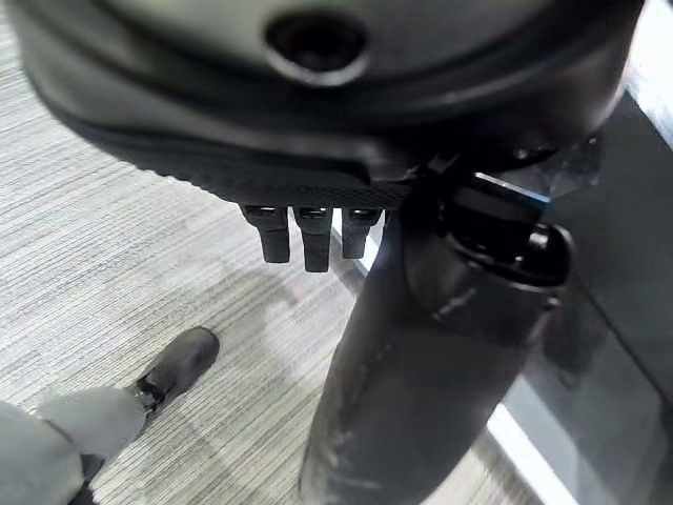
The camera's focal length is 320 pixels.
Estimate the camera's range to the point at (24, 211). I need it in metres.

0.537 meters

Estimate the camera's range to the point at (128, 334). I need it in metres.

0.530 meters

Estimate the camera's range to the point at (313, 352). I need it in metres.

0.597 meters

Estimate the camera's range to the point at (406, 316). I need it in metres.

0.064 meters

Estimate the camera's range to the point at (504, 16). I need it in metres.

0.037 meters

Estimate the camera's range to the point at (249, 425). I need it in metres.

0.541 meters

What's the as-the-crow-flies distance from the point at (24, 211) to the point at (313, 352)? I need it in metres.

0.556 meters

